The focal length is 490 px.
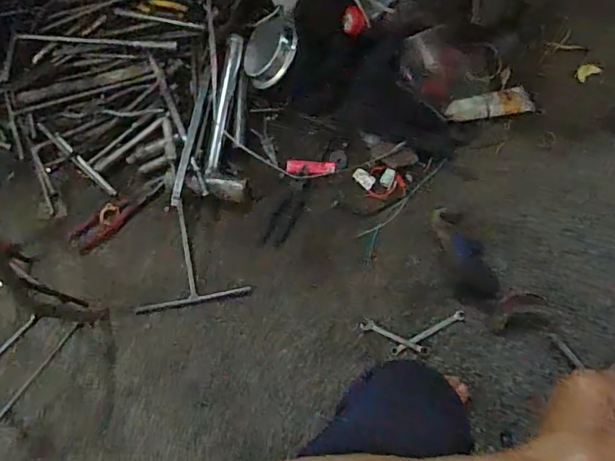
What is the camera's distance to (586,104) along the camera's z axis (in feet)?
3.062

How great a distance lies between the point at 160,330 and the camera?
33.03 inches

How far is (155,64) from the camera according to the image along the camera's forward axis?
943 millimetres

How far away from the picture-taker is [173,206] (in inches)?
33.53

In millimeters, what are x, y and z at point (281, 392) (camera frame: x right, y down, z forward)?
(-42, 270, 819)

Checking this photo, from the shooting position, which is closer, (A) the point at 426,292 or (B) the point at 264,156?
(A) the point at 426,292

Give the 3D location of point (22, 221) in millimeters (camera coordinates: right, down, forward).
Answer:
(-518, -16, 897)

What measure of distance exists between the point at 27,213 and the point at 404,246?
27.00 inches

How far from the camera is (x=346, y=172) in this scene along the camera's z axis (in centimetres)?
91.4

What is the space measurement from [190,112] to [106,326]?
0.406m

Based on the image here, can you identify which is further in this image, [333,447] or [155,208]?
[155,208]

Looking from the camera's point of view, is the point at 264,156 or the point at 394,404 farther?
the point at 264,156

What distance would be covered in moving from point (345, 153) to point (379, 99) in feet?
0.380

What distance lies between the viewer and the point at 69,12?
0.954 metres

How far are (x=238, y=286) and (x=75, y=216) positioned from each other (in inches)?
12.91

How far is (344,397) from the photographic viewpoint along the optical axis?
2.667 ft

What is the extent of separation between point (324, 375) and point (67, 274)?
0.485m

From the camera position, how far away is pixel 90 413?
81.3cm

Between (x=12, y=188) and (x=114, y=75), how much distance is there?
0.925 ft

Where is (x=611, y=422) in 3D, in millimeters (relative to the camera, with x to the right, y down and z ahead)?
(192, 122, 313)

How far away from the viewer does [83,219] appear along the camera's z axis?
89.6 centimetres
